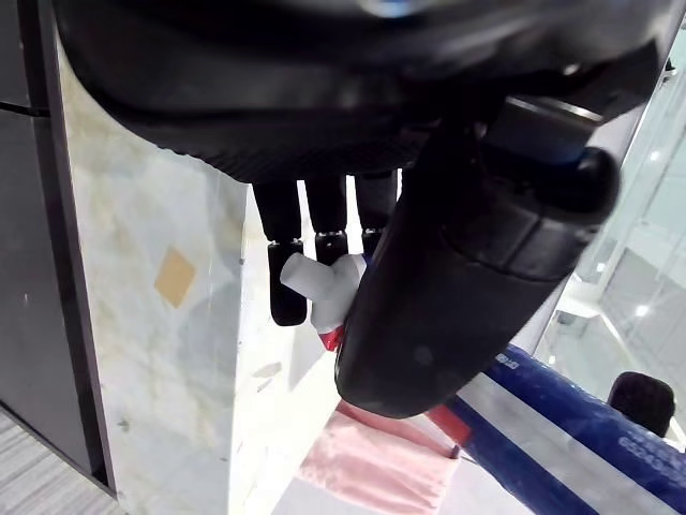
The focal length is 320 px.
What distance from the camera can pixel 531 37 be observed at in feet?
0.13

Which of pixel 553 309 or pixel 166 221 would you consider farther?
pixel 553 309

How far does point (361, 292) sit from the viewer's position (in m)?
0.08

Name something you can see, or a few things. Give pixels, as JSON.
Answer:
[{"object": "white cap", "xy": [322, 283]}]

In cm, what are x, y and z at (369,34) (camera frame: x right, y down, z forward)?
(0.1, -3.0, 4.1)

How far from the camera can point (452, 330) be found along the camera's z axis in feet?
0.20

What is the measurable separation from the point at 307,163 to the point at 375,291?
0.03m

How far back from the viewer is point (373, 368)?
0.07 meters

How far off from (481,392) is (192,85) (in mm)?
95

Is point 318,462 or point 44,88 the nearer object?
point 44,88

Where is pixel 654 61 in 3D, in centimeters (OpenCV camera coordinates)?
(4.2, -3.0, 4.5)

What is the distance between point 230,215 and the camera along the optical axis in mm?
188

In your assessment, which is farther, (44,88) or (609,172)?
(44,88)

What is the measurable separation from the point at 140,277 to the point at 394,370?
9.10 inches

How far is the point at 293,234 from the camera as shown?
13.5cm

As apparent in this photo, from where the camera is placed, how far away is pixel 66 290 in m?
0.28

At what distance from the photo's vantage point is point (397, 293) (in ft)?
0.21

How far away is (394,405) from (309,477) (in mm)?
871
